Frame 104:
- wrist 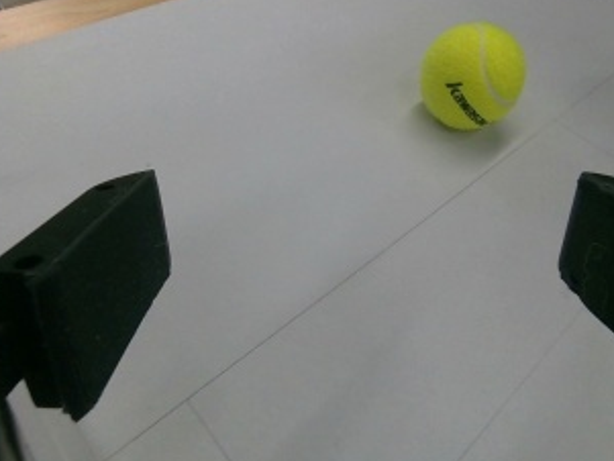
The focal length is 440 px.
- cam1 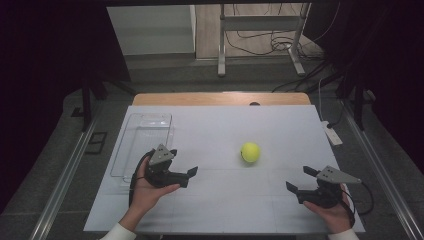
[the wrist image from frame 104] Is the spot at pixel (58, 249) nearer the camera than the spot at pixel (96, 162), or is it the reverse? spot at pixel (58, 249)
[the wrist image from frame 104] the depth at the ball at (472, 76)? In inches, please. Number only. 10.1
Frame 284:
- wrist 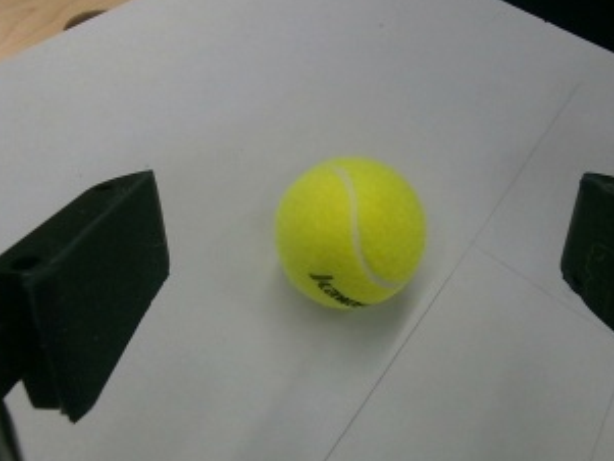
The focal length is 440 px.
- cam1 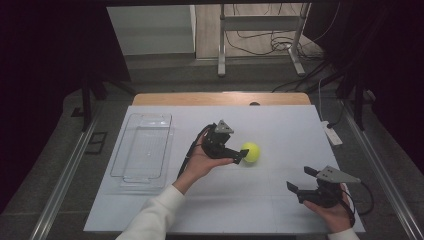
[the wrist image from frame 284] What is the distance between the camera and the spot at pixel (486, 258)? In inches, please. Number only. 9.2
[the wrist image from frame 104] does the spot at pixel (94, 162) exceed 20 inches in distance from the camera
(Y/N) N
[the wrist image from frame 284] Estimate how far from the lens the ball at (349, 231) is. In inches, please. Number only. 6.6
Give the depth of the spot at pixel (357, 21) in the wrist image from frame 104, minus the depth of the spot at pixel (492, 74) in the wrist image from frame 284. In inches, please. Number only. 2.3
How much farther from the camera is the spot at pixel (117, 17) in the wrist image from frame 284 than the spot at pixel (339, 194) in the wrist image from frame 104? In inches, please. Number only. 2.4
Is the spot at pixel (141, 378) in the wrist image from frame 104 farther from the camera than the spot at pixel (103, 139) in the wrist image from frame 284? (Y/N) N
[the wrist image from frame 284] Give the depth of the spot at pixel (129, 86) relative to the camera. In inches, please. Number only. 11.2
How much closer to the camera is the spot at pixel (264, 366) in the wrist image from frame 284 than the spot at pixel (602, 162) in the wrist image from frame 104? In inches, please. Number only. 3.7
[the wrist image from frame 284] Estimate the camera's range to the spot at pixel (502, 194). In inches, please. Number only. 10.2
